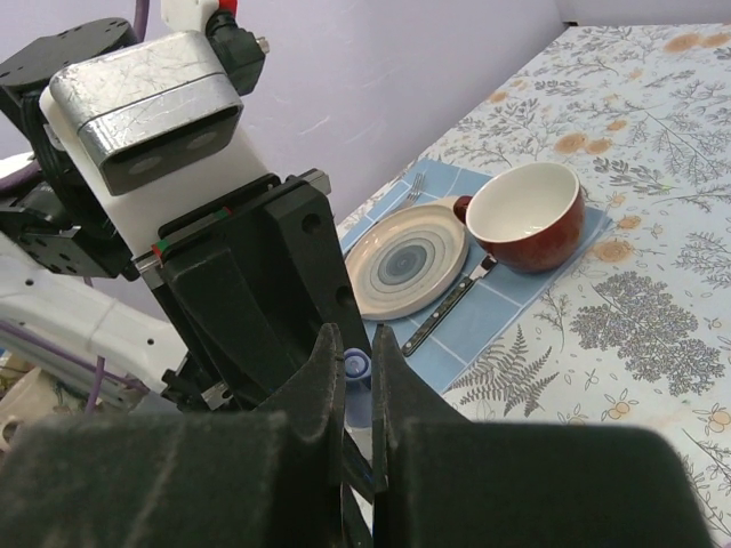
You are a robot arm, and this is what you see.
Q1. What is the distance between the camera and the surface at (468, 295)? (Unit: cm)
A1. About 50.6cm.

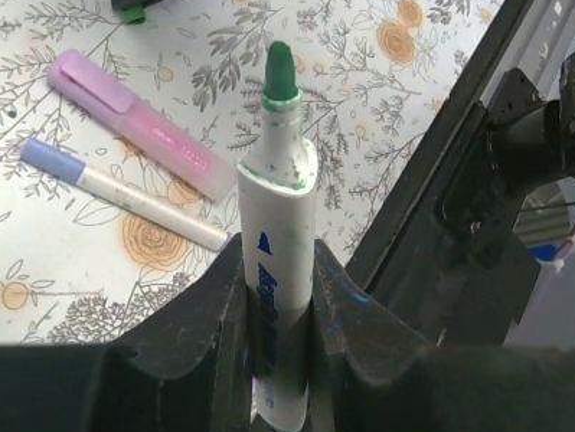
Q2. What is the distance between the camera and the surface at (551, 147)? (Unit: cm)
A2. About 41.8cm.

